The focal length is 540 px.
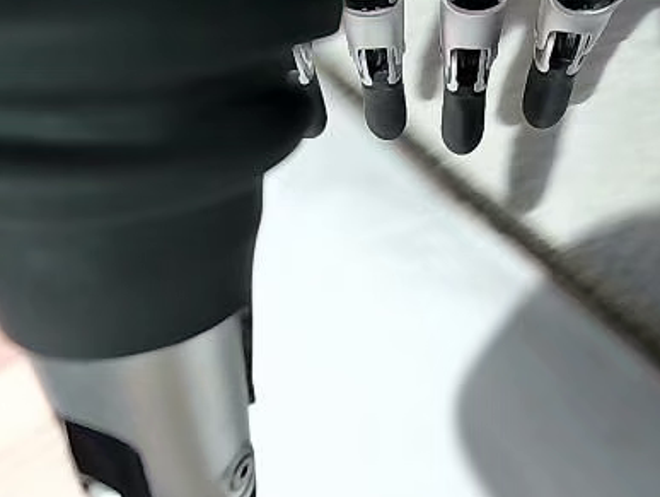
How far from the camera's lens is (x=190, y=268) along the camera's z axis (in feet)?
0.230

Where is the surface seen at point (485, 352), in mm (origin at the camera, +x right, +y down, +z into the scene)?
(71, 48, 239)

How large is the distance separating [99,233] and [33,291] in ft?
0.041

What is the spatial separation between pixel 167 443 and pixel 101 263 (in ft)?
0.106

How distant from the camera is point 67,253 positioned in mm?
64

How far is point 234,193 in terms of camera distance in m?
0.066

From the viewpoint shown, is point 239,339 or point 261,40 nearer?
point 261,40

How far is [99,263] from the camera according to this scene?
6.5 centimetres

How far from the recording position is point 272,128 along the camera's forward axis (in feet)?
0.209

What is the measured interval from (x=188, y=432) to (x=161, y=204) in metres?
0.039

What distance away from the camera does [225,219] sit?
0.069 metres

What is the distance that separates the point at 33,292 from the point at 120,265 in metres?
0.011

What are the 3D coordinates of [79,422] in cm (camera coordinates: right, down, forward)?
(-3.6, 2.5, 8.1)

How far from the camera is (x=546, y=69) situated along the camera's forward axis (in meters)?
0.153

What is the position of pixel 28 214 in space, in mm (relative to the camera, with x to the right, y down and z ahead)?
(-31, -3, 60)

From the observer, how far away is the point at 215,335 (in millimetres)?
78

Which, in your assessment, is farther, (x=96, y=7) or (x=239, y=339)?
(x=239, y=339)

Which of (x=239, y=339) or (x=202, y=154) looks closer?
(x=202, y=154)

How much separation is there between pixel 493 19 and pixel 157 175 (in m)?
0.129

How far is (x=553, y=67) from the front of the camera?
151mm
